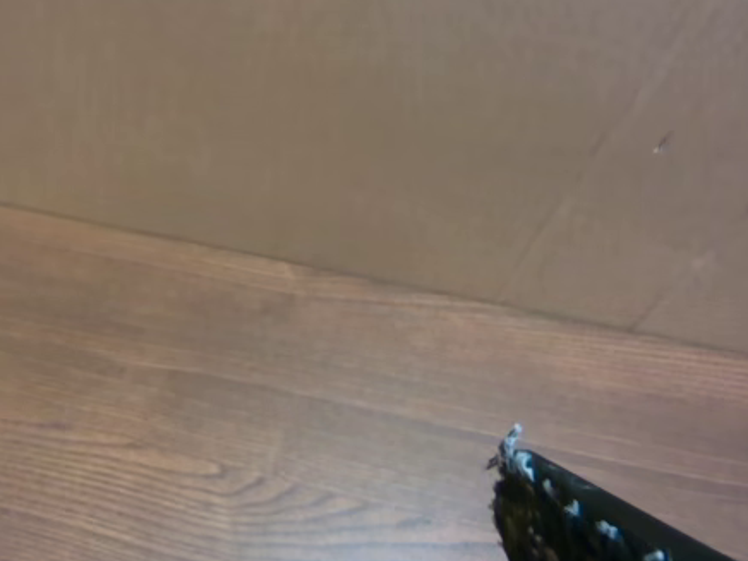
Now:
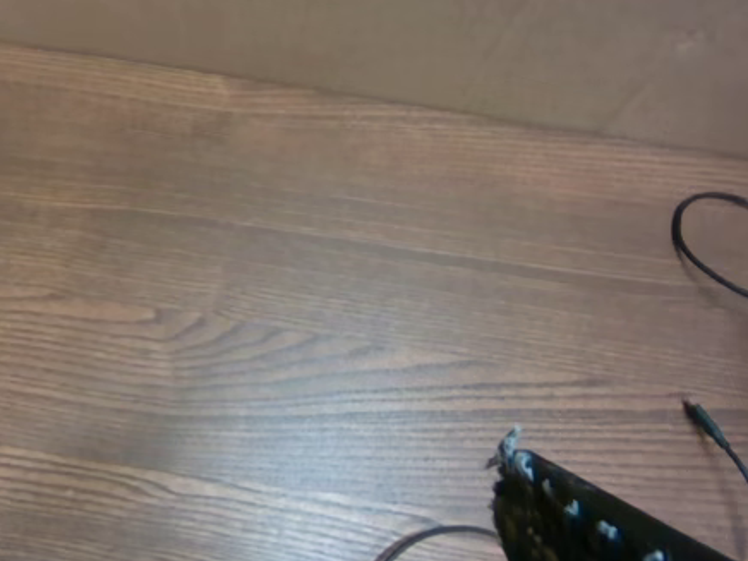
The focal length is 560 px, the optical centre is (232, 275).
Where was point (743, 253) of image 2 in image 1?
out of view
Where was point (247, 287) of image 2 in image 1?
[304, 451]
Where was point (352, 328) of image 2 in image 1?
[401, 499]
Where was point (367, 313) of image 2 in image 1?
[415, 485]
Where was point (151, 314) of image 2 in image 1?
[216, 470]
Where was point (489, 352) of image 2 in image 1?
hidden
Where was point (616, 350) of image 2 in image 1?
hidden
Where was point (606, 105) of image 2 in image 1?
[635, 306]
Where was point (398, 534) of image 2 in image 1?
out of view
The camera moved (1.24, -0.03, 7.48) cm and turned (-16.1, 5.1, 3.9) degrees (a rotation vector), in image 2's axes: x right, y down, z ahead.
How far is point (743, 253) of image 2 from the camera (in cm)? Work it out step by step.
In image 1: out of view, so can't triangulate
Depth by eye ≈ 51.3 cm
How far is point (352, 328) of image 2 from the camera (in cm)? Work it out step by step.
In image 1: (401, 499)
Lens distortion: small
Corrected for the turn = (401, 499) rotated by (16.1, -5.1, -3.9) degrees = (347, 319)
Shift in y = 319 - 328 = -9 px, too small to triangulate
Depth by eye ≈ 45.9 cm
